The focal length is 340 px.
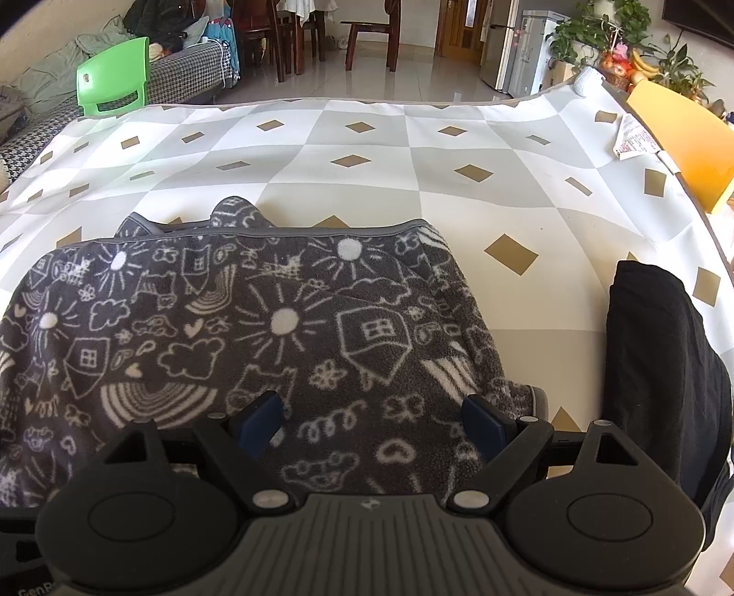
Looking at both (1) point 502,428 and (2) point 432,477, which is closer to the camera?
(1) point 502,428

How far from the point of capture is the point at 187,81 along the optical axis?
110.5cm

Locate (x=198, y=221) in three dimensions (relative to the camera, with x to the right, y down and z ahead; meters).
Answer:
(-0.162, -0.091, 0.286)

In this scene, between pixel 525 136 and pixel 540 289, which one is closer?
pixel 540 289

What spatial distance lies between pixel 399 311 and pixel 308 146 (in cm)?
40.0

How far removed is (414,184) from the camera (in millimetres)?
360

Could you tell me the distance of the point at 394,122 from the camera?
565 millimetres

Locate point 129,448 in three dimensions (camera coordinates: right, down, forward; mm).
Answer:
(-64, 35, 69)

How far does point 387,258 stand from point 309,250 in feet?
0.169

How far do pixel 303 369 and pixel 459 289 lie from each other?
103mm

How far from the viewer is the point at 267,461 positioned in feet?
0.469

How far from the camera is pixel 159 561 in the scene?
34 millimetres

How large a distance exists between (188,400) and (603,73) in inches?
78.21

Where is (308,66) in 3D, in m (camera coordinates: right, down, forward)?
(-0.487, -1.993, 2.148)

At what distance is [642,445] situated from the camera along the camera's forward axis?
0.161m

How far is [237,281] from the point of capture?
19.7cm

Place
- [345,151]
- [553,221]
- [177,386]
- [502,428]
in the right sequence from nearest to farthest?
[502,428], [177,386], [553,221], [345,151]

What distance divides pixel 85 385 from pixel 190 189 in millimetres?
270

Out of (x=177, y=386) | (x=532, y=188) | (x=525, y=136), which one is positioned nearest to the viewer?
(x=177, y=386)

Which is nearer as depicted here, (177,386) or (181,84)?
(177,386)

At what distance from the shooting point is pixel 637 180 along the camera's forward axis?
0.389 m

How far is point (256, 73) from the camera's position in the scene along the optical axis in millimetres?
1927

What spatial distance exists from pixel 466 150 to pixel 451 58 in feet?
12.686
